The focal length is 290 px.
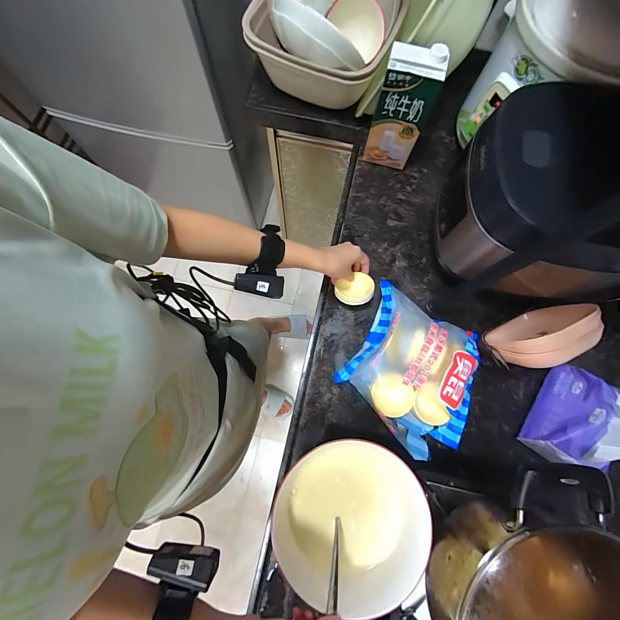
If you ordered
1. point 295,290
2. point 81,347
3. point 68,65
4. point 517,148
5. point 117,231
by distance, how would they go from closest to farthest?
point 81,347 → point 117,231 → point 517,148 → point 68,65 → point 295,290

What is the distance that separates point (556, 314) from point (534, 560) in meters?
0.356

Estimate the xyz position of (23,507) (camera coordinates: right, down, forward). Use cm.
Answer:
(-14.6, 10.0, 14.8)

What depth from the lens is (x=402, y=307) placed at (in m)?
0.477

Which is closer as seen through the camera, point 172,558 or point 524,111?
point 172,558

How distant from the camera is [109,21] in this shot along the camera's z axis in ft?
1.867

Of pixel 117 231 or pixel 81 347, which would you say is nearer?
pixel 81 347

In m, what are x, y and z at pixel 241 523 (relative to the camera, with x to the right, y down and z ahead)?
(-0.275, 0.862, 1.175)

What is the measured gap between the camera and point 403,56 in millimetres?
450

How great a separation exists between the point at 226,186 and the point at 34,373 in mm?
888

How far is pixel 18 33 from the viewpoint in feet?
2.004

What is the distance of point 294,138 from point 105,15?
1.350 feet

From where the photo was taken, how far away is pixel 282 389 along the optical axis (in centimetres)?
122.9

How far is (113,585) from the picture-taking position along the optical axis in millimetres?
307

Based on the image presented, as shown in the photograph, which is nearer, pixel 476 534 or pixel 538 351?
pixel 476 534

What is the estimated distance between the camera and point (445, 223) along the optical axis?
48.3 centimetres

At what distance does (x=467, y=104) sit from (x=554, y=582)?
0.762 meters

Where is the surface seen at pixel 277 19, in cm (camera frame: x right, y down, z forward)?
(-5.7, -50.7, 50.8)

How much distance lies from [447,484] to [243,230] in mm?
506

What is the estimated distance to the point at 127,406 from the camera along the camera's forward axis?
0.194 meters

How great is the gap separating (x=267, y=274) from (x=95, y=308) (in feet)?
0.808

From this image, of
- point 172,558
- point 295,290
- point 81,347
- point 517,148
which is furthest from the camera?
point 295,290

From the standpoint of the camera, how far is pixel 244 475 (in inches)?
47.21
